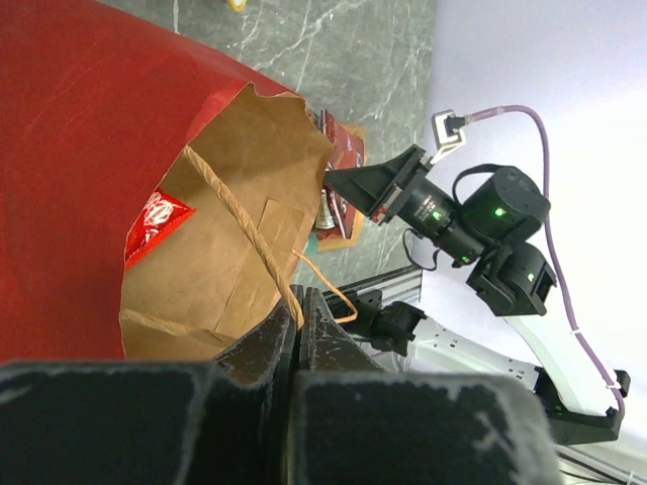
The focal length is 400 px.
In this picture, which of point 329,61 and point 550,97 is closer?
point 329,61

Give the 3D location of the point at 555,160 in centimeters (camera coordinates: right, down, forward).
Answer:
(45.6, -16.7, 76.8)

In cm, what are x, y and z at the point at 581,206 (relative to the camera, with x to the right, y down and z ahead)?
(49.5, -7.4, 74.9)

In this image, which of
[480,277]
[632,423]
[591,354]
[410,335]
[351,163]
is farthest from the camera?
[632,423]

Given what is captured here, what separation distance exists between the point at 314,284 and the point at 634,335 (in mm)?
597

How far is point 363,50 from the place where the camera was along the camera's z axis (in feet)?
2.231

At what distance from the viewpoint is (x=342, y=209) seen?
62.7cm

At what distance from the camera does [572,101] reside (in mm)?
738

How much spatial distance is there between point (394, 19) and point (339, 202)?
1.288 ft

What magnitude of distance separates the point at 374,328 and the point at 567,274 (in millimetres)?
410

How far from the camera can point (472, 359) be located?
2.039ft

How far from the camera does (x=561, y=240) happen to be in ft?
2.556

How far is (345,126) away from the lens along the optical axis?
672 millimetres

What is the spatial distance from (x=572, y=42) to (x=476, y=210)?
21.37 inches

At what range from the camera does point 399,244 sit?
894mm

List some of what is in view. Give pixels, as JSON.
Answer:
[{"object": "red packet", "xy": [157, 223]}, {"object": "bag", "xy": [92, 132]}, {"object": "tan loop handle", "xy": [244, 227]}]

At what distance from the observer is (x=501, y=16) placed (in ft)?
2.631

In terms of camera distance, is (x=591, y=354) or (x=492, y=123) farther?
(x=492, y=123)
